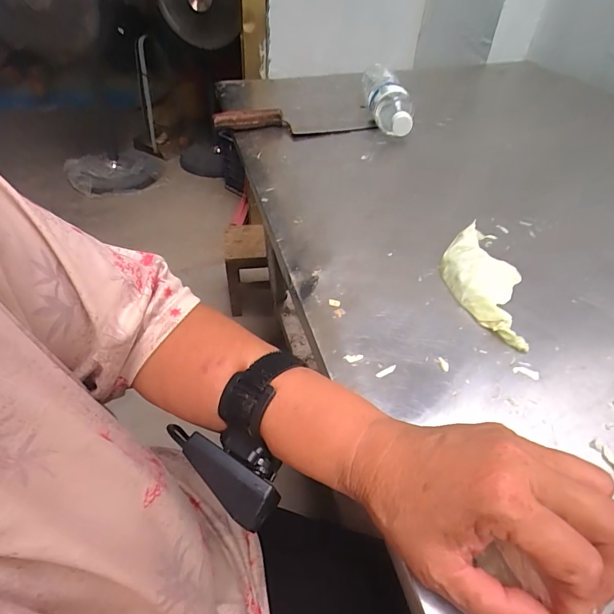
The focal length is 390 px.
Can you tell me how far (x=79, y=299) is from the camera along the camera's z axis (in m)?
0.248

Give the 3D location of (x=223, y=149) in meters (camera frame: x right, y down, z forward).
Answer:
(-0.466, -0.879, 2.176)

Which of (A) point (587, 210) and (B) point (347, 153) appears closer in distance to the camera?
(B) point (347, 153)

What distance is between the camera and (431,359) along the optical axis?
12.65 inches

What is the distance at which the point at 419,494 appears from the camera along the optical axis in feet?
0.637

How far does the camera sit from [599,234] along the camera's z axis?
1.015m

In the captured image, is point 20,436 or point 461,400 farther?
point 461,400

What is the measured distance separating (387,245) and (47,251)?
317 mm

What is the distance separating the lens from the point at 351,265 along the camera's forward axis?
40.1 centimetres

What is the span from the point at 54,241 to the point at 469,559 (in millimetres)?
287

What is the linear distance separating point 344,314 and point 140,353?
173 millimetres

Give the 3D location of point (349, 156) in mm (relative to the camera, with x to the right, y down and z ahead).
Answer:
(67, -238, 616)

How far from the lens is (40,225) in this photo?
23.2 centimetres

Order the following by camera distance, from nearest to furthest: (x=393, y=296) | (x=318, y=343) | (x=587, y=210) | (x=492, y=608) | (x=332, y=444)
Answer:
1. (x=492, y=608)
2. (x=332, y=444)
3. (x=318, y=343)
4. (x=393, y=296)
5. (x=587, y=210)

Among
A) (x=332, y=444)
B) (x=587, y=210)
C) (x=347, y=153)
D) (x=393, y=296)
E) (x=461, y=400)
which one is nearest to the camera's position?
(x=332, y=444)

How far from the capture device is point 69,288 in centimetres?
24.3

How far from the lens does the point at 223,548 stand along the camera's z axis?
38.0 centimetres

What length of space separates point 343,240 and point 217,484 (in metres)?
0.279

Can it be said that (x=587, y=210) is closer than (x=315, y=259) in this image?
No

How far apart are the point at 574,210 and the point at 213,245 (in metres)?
1.582

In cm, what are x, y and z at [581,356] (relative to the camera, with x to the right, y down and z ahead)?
(23.7, 4.3, 33.6)

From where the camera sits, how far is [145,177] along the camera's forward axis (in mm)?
2016

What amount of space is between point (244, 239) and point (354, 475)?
1.170 m
